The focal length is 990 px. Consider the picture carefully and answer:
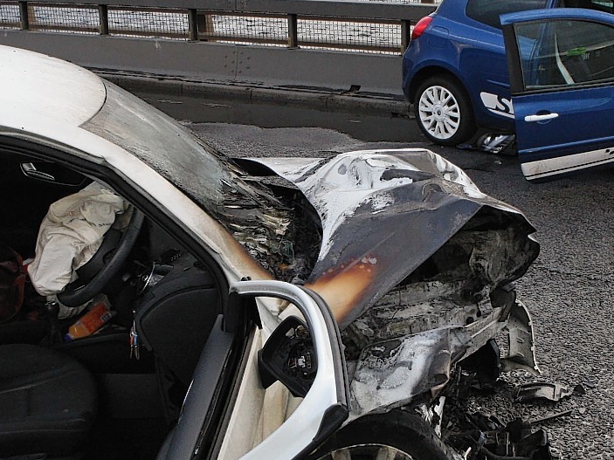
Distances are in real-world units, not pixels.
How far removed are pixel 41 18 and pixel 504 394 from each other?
44.3 ft

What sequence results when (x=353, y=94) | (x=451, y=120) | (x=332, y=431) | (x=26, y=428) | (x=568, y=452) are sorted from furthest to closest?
(x=353, y=94)
(x=451, y=120)
(x=568, y=452)
(x=26, y=428)
(x=332, y=431)

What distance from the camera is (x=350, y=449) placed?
10.2 feet

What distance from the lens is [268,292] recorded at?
276cm

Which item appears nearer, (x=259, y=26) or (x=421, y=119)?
(x=421, y=119)

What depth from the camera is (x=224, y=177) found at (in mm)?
3852

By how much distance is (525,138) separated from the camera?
26.6 ft

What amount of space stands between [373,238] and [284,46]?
10.6 meters

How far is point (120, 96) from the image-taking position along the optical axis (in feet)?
12.8

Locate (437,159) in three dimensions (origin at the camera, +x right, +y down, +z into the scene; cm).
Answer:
(58, -32, 441)

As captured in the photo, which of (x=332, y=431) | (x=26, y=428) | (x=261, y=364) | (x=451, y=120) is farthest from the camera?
(x=451, y=120)

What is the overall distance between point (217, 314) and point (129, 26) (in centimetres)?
1263

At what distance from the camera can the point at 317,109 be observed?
12287 mm

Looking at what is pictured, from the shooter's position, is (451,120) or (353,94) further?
(353,94)

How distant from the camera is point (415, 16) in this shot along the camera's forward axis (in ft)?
40.0

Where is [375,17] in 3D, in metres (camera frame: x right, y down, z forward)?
(0.88, -2.70, 12.59)

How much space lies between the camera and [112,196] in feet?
12.9

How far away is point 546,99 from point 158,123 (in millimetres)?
4931

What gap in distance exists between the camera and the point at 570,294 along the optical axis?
5942 millimetres

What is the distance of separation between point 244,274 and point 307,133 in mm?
7697

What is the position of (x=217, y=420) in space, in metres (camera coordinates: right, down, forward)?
(-0.24, 0.52, 2.72)

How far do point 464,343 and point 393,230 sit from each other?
1.48 ft

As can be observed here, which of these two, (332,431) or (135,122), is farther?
(135,122)
